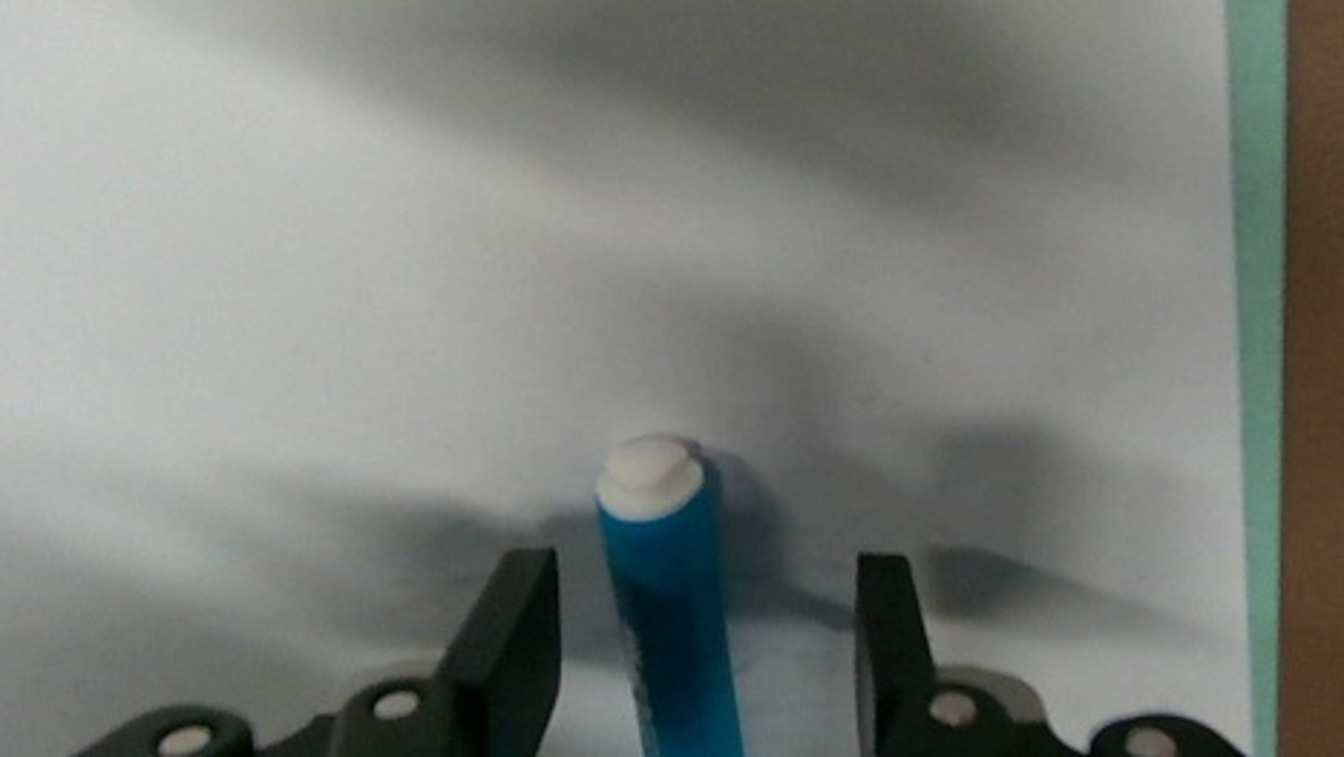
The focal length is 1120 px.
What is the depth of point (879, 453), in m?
0.16
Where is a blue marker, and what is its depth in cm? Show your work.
Location: (674, 643)
Opposite edges: (632, 676), (733, 665)
Size in pixels = √((733 − 632)² + (676 − 665)²) = 102 px
Real size ≈ 1.5 cm
Distance = focal length × real size / size in pixels = 1120 × 1.5 / 102 = 16.5 cm
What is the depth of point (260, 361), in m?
0.16
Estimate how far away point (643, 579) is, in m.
0.15
